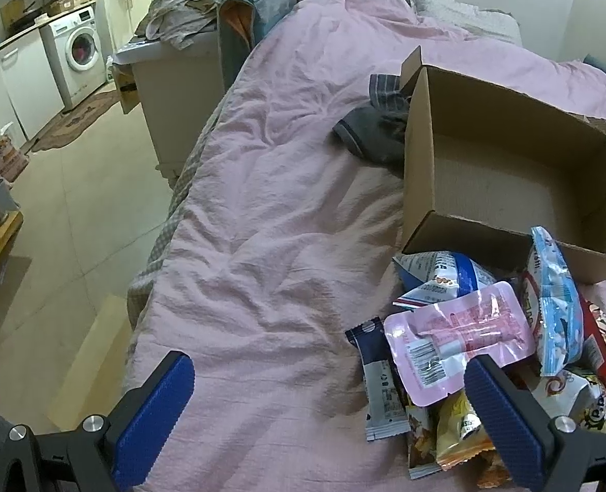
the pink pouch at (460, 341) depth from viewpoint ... 175 mm
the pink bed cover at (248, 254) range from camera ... 281 mm
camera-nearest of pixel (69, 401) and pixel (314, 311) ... pixel (314, 311)
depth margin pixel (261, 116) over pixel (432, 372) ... 261 mm
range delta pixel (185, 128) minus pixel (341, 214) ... 521 mm
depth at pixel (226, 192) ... 354 mm
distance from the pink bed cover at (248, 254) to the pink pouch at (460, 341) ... 188 mm
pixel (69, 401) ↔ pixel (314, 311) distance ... 673 mm
